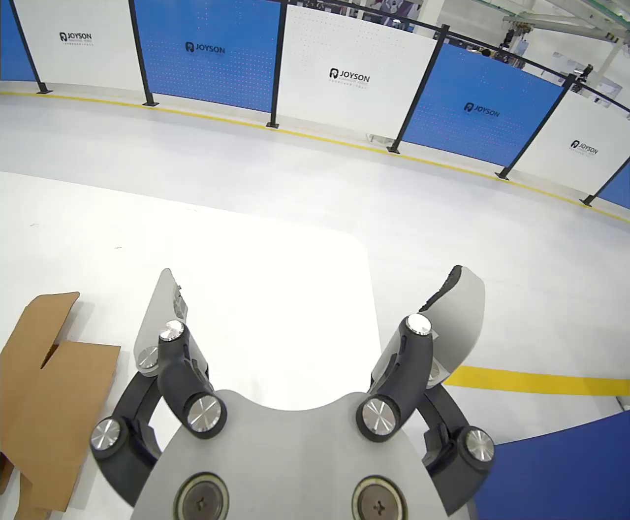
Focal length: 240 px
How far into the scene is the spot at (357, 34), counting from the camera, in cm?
207.3 cm.

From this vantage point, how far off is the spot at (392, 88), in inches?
92.7 in.

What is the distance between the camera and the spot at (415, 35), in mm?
2027 mm.

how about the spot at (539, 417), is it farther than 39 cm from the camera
Yes.

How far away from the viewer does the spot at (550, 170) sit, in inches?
103.0 in.

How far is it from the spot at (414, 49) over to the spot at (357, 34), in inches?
22.3 in.

